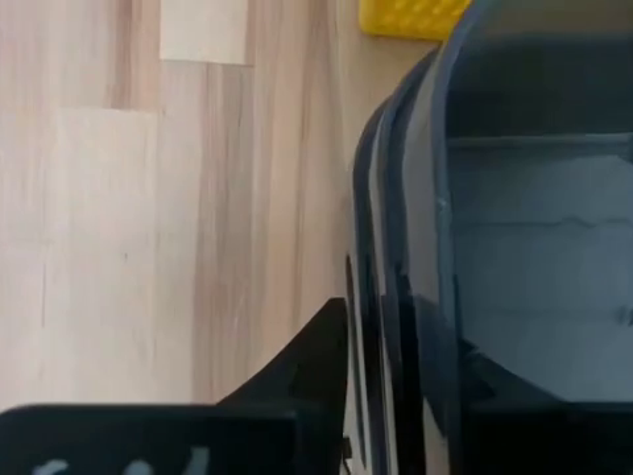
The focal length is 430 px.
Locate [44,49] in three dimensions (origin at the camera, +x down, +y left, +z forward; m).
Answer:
(-0.091, 0.131, 0.208)

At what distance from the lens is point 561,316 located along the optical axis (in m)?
0.200

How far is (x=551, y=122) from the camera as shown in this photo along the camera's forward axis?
17.9 cm

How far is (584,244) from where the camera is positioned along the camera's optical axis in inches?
7.83

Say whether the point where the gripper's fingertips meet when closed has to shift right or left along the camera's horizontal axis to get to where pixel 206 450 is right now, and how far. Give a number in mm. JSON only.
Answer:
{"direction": "left", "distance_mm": 23}

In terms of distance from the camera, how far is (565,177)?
0.195m

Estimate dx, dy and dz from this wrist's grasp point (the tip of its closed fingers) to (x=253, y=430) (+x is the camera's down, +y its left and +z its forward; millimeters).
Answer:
(-3, 19, -73)

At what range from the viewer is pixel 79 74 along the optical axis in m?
0.210

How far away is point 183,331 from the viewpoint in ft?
0.700

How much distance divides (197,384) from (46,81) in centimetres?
16.5

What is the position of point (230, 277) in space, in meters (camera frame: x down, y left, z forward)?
(0.020, 0.043, 0.217)

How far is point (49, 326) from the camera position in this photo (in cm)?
20.5

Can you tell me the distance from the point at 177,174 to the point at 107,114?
4.4 cm

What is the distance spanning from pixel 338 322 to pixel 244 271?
13.6cm

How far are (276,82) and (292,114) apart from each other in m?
0.018

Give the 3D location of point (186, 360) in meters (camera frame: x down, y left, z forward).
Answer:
(0.061, 0.064, 0.213)

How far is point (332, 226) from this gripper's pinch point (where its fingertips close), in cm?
11.8

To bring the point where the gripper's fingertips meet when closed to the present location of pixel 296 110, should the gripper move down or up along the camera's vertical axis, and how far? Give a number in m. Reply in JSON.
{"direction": "up", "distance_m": 0.086}

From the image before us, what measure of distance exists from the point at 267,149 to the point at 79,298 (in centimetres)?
11.7

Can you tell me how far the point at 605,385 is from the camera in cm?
20.3

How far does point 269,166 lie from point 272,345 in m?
0.091

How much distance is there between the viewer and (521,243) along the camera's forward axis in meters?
0.196
